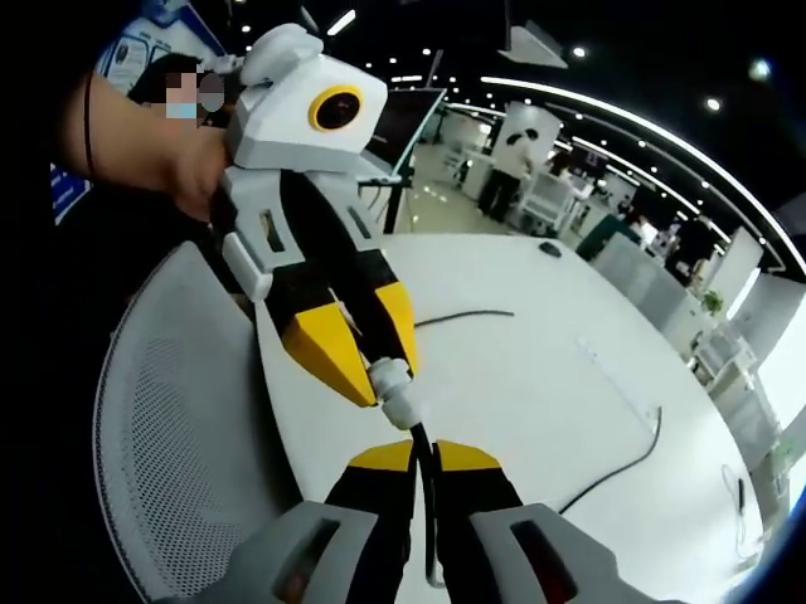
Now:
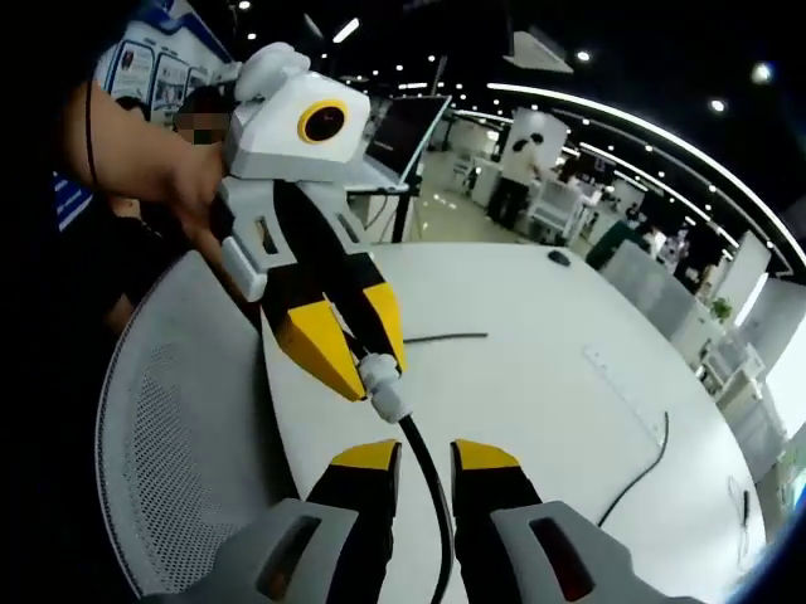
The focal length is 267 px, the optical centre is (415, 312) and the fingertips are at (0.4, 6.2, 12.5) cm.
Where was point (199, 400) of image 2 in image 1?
[196, 394]
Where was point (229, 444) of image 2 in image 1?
[227, 440]
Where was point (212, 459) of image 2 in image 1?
[209, 455]
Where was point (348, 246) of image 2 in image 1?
[359, 242]
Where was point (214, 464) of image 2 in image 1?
[212, 460]
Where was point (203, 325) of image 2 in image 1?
[199, 317]
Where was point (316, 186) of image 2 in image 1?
[327, 177]
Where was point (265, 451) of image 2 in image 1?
[262, 446]
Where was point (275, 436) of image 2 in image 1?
[271, 430]
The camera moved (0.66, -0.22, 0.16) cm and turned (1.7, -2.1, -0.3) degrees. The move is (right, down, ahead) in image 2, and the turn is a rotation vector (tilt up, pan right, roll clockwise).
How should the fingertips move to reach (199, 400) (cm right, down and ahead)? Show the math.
Same point in image 1: (196, 394)
Lens distortion: large, but it has little effect on this depth
With the camera's turn undone = (196, 394) rotated by (-1.7, 2.1, 0.3) degrees = (210, 399)
Disparity in x = 210 − 199 = 11 px
Pixels from centre = 210 − 415 = -205 px
Depth = (focal length × move right − pixels from centre × move ahead) / disparity = (267 × 0.66 − (-205) × 0.16) / 11 = (176.22 − (-32.8)) / 11 = 209.02 / 11 = 19.0 cm
Right of the camera ≈ -21.5 cm
Down from the camera ≈ 8.8 cm
From the fingertips = (right, down, depth) − fingertips = (-21.5, 8.8, 19.0) − (0.4, 6.2, 12.5) = (-21.9, 2.6, 6.5) cm
If I closed now, would that point be between the fingertips? no
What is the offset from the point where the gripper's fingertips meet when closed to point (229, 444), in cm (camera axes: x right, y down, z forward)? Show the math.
Same point in image 1: (227, 440)
Lens distortion: too large to triangulate
Depth ≈ 19.7 cm
Right of the camera ≈ -18.8 cm
Down from the camera ≈ 13.4 cm
From the fingertips = (right, down, depth) − fingertips = (-18.8, 13.4, 19.7) − (0.4, 6.2, 12.5) = (-19.2, 7.2, 7.2) cm
If I closed now, would that point be between the fingertips? no
